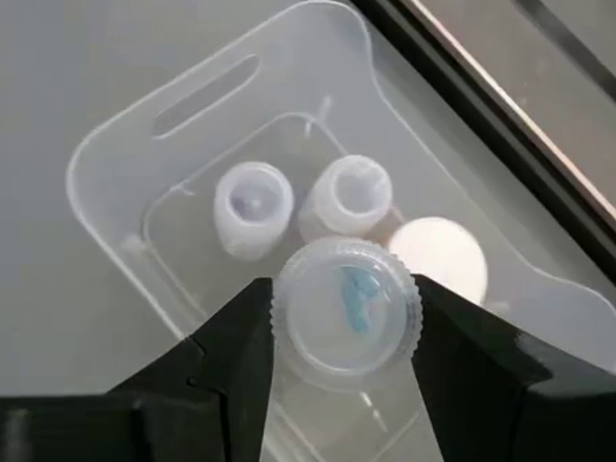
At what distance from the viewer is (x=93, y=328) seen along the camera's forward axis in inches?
8.65

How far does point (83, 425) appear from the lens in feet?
0.11

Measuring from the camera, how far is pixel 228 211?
177mm

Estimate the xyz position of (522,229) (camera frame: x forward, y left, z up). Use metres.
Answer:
(0.267, -0.127, 0.001)

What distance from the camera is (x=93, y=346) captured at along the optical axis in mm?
218

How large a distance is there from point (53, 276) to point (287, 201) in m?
0.13

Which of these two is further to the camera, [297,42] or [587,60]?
[587,60]

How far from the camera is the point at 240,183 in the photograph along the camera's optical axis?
18.2 cm

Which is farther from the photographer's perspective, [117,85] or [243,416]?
[117,85]

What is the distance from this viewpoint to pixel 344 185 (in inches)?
7.51

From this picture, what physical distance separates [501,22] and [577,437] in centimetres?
134.6

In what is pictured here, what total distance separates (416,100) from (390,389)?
16.9 cm

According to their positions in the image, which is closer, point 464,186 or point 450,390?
point 450,390

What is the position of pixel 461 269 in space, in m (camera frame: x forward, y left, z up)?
(0.183, -0.062, -0.016)

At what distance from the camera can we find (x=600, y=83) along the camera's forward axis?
3.914 ft

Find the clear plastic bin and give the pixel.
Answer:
(156,115)

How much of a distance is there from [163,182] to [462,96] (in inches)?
7.17

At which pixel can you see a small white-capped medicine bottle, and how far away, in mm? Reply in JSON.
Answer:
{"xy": [346, 314], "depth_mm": 93}

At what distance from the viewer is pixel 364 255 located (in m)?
0.10
